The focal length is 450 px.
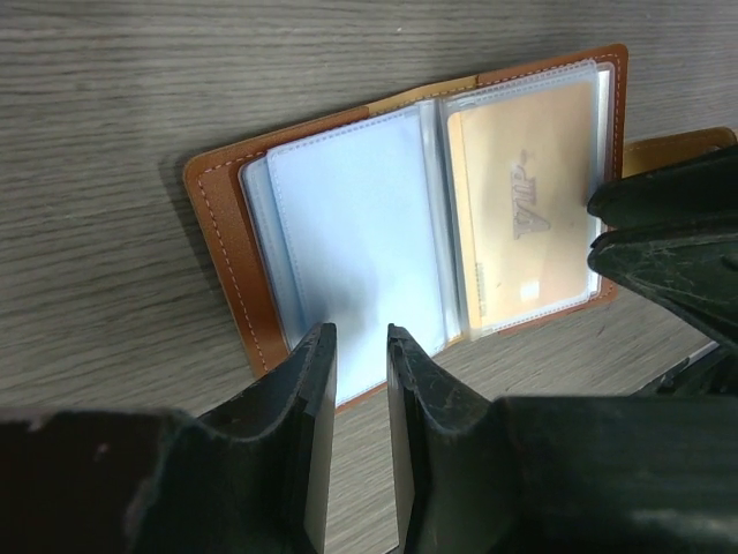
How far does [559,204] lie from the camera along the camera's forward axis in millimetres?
170

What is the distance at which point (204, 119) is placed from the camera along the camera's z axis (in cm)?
11.9

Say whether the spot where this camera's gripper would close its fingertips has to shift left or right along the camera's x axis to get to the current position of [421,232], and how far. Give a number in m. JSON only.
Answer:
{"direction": "right", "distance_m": 0.022}

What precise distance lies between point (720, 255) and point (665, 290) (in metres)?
0.019

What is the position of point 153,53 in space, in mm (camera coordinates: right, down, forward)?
(-52, -55, 108)

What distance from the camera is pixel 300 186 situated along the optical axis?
132 millimetres

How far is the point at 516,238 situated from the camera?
17.1 cm

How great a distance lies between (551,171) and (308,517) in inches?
5.52

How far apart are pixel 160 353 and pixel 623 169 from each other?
0.599 feet

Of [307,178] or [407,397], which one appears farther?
[307,178]

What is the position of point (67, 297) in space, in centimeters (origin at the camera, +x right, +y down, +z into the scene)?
(-7.7, 0.4, 11.4)

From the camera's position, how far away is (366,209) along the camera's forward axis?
14.6 cm

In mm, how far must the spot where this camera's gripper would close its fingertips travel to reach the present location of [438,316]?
42

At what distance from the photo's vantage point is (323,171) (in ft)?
0.442

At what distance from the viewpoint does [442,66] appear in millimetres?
153

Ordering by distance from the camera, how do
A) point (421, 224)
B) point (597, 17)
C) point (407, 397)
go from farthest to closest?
point (597, 17), point (421, 224), point (407, 397)

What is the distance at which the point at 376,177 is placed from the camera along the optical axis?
0.145 meters

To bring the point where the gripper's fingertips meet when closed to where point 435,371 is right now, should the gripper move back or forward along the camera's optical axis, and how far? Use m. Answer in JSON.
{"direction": "back", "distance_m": 0.050}

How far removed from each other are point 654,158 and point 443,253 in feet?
0.301

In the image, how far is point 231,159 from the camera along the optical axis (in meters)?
0.121

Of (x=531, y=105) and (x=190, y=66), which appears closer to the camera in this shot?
(x=190, y=66)

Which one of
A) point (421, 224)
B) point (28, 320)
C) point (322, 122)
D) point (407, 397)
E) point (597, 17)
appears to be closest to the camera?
point (407, 397)

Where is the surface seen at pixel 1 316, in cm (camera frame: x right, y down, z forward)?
(-8.8, 0.9, 10.7)

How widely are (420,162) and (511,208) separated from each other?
4.0 cm

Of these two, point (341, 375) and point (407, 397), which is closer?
point (407, 397)

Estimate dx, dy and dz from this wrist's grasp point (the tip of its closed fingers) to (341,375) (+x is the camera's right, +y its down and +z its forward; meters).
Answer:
(-0.007, 0.016, 0.014)

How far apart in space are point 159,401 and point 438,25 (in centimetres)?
14.7
